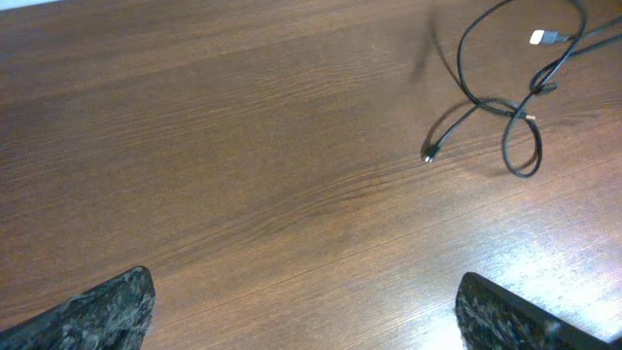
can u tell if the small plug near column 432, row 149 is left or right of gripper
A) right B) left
A)

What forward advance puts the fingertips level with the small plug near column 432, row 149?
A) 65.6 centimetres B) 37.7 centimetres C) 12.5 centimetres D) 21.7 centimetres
B)

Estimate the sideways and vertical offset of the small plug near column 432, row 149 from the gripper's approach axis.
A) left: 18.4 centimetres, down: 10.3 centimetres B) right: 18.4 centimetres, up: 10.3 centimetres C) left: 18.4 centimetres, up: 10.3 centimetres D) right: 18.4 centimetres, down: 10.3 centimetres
D)

